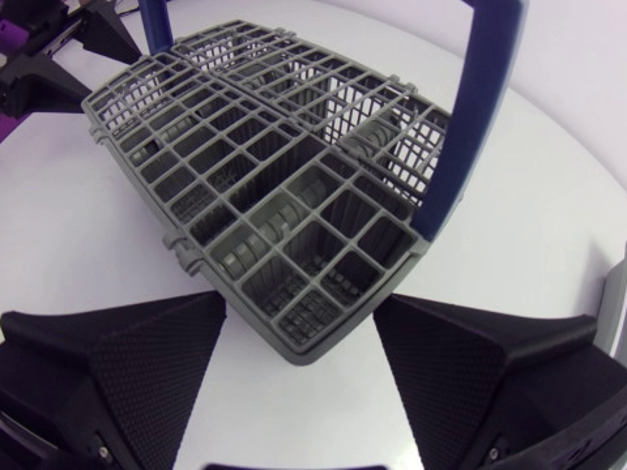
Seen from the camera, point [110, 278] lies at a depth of 21.0 cm.
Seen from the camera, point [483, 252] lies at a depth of 24.1 cm.
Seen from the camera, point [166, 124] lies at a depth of 12.3 cm.
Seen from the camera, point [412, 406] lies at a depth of 7.9 cm.
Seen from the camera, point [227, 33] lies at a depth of 18.5 cm.
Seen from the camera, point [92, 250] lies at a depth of 22.0 cm.
